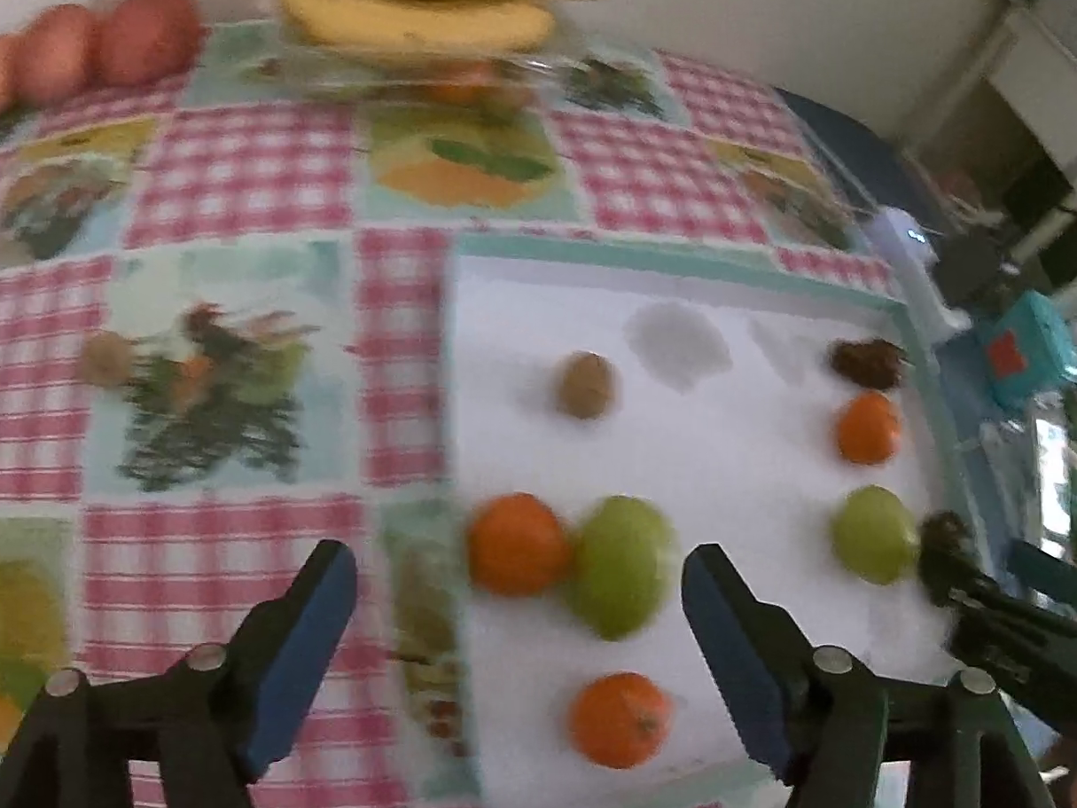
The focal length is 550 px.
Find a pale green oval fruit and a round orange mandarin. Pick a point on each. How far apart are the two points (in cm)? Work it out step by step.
Pale green oval fruit: pixel (622, 568), depth ≈ 17.3 cm
Round orange mandarin: pixel (518, 545), depth ≈ 17.1 cm
Gap in the image plane ≈ 3.6 cm
Depth gap = 17.3 - 17.1 = 0.2 cm
Total distance = sqrt(gap in the image plane^2 + depth gap^2) = sqrt(3.6^2 + 0.2^2) = 3.6 cm
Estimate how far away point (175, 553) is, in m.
0.17
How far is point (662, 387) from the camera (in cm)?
24.3
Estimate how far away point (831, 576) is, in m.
0.22
